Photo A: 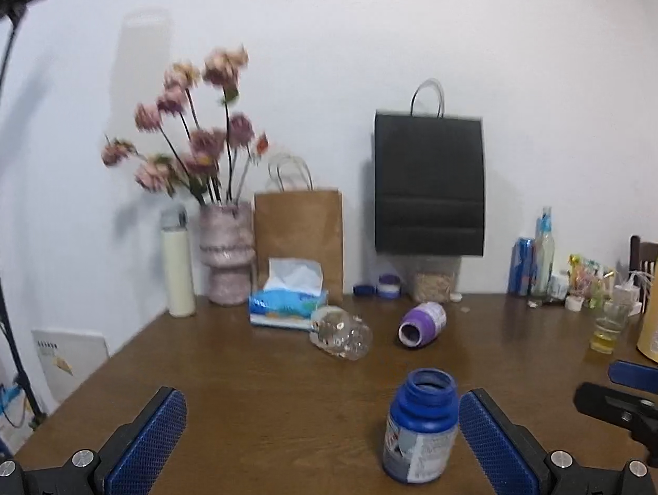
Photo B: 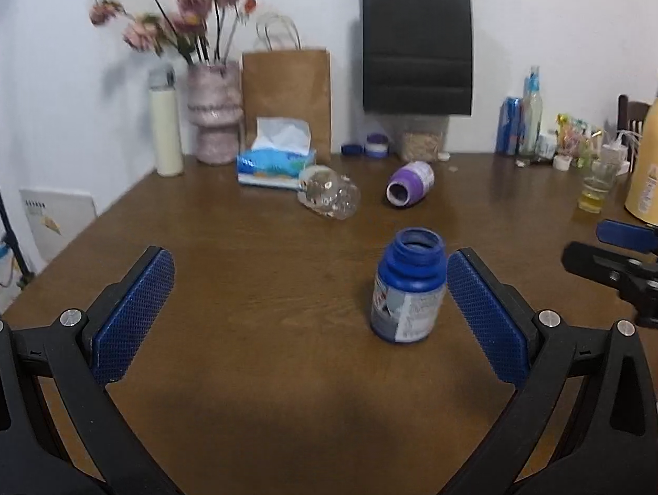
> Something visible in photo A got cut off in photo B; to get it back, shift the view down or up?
up
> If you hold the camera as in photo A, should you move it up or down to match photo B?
down
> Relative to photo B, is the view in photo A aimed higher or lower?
higher
